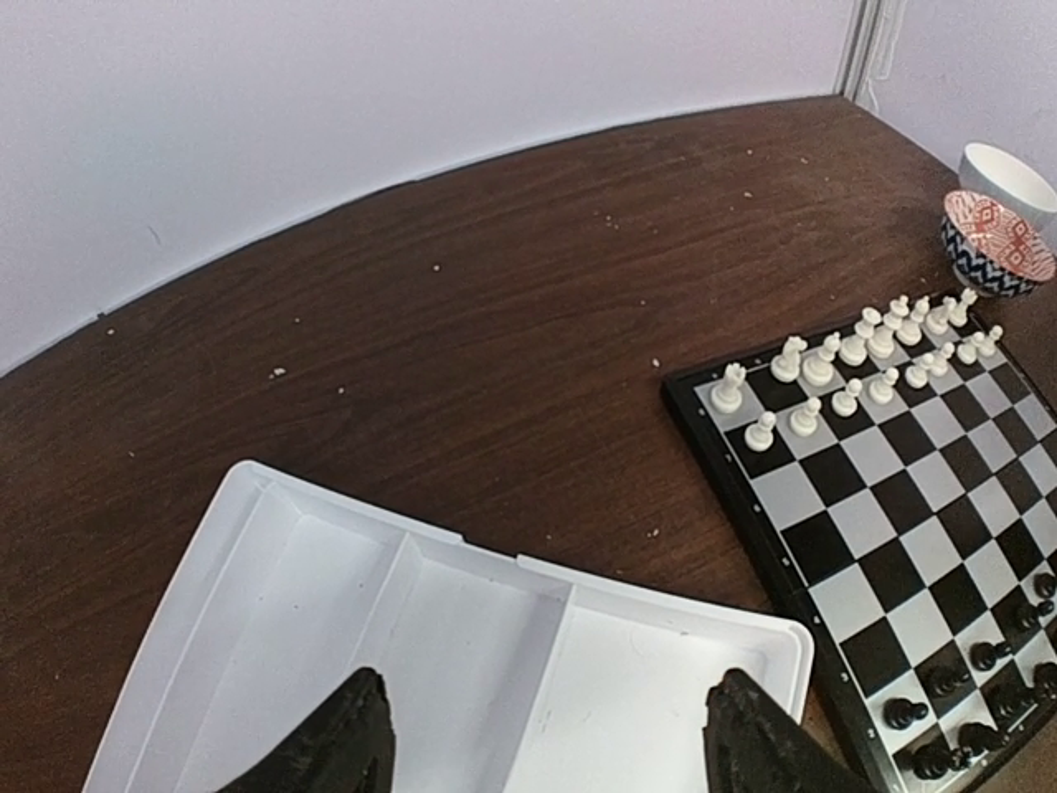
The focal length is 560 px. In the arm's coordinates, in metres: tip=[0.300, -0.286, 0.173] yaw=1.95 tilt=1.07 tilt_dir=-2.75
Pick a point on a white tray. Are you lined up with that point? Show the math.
White tray: pixel (303, 603)
Spot straight below the gripper: (555, 743)
Gap right in the image ≈ -0.130 m
Gap up in the image ≈ 0.062 m
Image right, in the arm's axes = (cos(yaw), sin(yaw)) = (cos(1.95), sin(1.95)) = (-0.370, 0.929)
Image up, in the arm's axes = (-sin(yaw), cos(yaw)) = (-0.929, -0.370)
Move = gap right * image right + gap up * image up = -0.130 * (-0.370, 0.929) + 0.062 * (-0.929, -0.370) = (-0.009, -0.144) m
New position = tip + move = (0.300, -0.286) + (-0.009, -0.144) = (0.291, -0.430) m
Distance to move = sqrt((-0.009)^2 + (-0.144)^2) = 0.144 m
Lined up (within 0.02 m)? 0.144 >= 0.02, so no
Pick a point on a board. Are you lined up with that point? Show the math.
Board: pixel (897, 529)
Spot straight below the gripper: (555, 743)
Gap right in the image ≈ 0.184 m
Gap up in the image ≈ 0.089 m
Image right, in the arm's axes = (cos(yaw), sin(yaw)) = (cos(1.95), sin(1.95)) = (-0.370, 0.929)
Image up, in the arm's axes = (-sin(yaw), cos(yaw)) = (-0.929, -0.370)
Move = gap right * image right + gap up * image up = 0.184 * (-0.370, 0.929) + 0.089 * (-0.929, -0.370) = (-0.151, 0.138) m
New position = tip + move = (0.300, -0.286) + (-0.151, 0.138) = (0.149, -0.148) m
Distance to move = sqrt((-0.151)^2 + 0.138^2) = 0.205 m
Lined up (within 0.02 m)? 0.205 >= 0.02, so no
